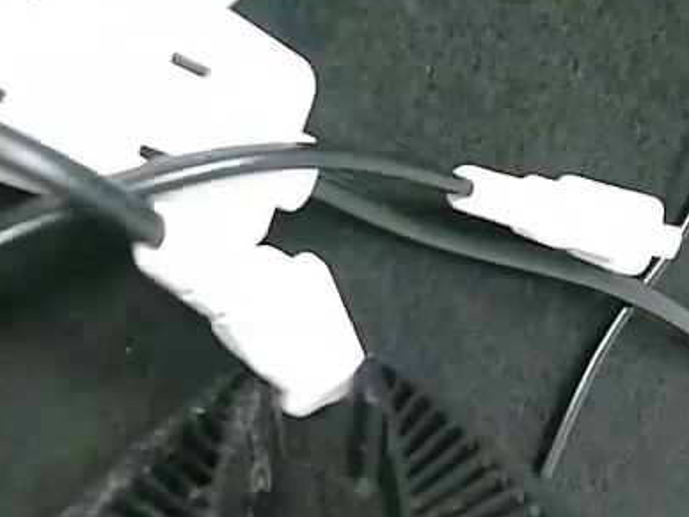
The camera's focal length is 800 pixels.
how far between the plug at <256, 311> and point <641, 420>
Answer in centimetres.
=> About 11.1 centimetres.
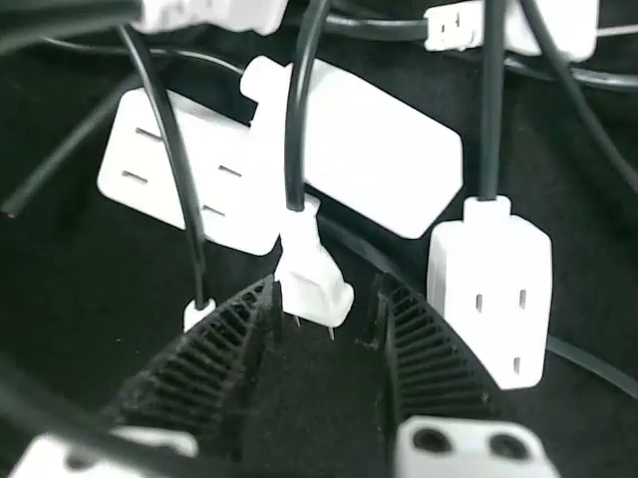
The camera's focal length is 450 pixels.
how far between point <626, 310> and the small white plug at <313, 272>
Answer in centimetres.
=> About 10.6 centimetres.
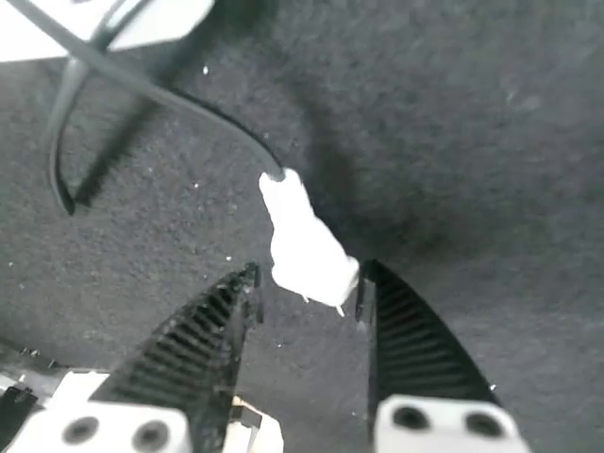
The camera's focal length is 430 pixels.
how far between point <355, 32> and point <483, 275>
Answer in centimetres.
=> About 7.6 centimetres.
